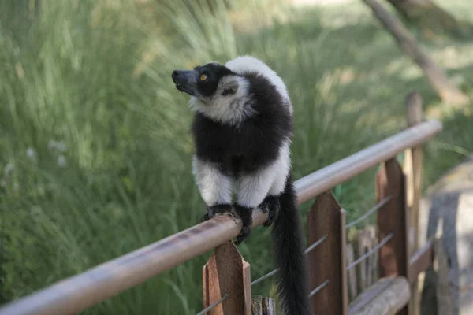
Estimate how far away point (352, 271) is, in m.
5.79
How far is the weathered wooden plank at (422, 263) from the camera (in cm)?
655.1
